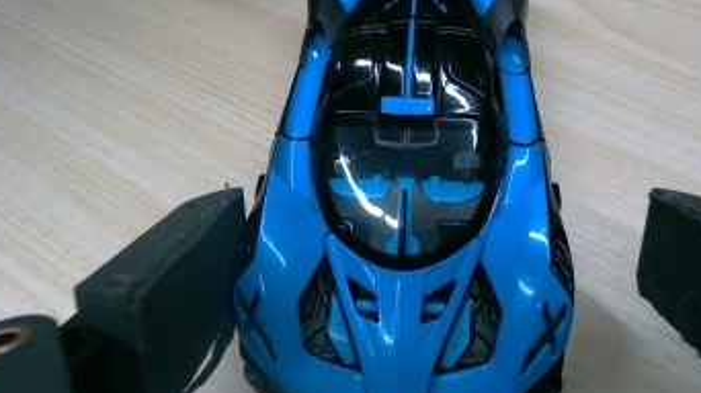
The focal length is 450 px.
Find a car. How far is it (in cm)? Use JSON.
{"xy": [404, 289], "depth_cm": 8.6}
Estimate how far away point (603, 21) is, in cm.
16.4
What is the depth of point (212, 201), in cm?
7.9
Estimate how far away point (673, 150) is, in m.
0.13
